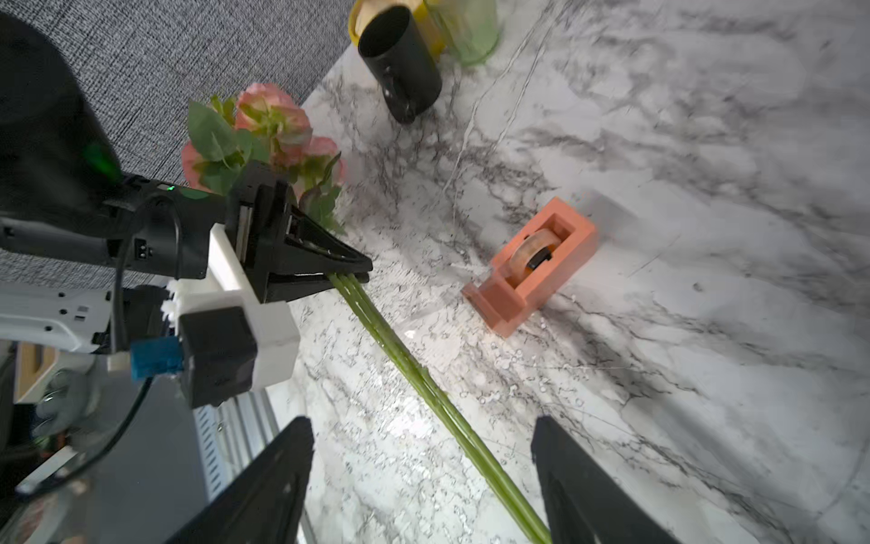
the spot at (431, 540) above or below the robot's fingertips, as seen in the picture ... below
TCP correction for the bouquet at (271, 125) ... left 15.7 centimetres; up 6.8 centimetres
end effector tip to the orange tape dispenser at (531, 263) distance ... 19.0 centimetres
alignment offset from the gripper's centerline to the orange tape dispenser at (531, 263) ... right 8.8 centimetres; down 2.5 centimetres
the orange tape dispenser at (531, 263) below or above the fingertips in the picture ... above
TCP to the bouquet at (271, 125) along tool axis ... 26.8 centimetres
